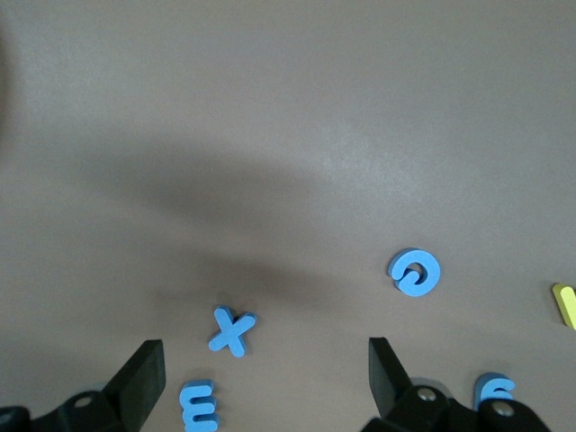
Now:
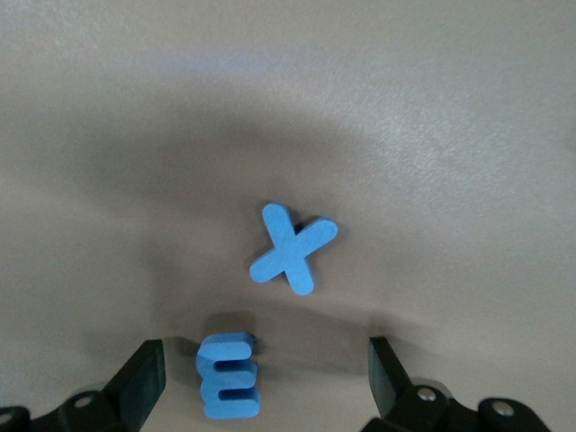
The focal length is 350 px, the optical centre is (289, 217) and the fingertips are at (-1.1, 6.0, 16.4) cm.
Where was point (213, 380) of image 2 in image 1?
[190, 409]
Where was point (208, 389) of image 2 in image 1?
[187, 415]
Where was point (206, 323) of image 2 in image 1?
[185, 374]
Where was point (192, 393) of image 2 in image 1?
[177, 419]
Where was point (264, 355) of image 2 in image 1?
[220, 393]
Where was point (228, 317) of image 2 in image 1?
[197, 370]
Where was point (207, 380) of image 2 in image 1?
[186, 409]
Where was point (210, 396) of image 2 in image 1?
[188, 419]
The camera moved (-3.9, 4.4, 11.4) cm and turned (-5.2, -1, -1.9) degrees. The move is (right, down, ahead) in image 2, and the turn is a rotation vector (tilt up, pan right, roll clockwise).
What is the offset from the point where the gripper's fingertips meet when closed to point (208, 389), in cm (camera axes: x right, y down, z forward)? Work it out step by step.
Match in image 1: (187, 415)
Lens distortion: small, but the parallax is too slight for a reliable depth
Depth by eye ≈ 14.5 cm
Right of the camera = (x − centre x) × depth ÷ focal length = (208 − 289) × 14.5 ÷ 350 = -3.4 cm
Down from the camera = (y − centre y) × depth ÷ focal length = (389 − 217) × 14.5 ÷ 350 = 7.1 cm
From the fingertips = (right, down, depth) − fingertips = (-3.4, 7.1, 14.5) − (-1.1, 6.0, 16.4) = (-2.3, 1.1, -1.9) cm
Between the fingers? maybe
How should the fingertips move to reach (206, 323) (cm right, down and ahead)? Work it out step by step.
Match in image 1: (185, 374)
Lens distortion: small, but the parallax is too slight for a reliable depth
Depth by eye ≈ 14.6 cm
Right of the camera = (x − centre x) × depth ÷ focal length = (206 − 289) × 14.6 ÷ 350 = -3.5 cm
Down from the camera = (y − centre y) × depth ÷ focal length = (323 − 217) × 14.6 ÷ 350 = 4.4 cm
From the fingertips = (right, down, depth) − fingertips = (-3.5, 4.4, 14.6) − (-1.1, 6.0, 16.4) = (-2.4, -1.6, -1.8) cm
Between the fingers? maybe
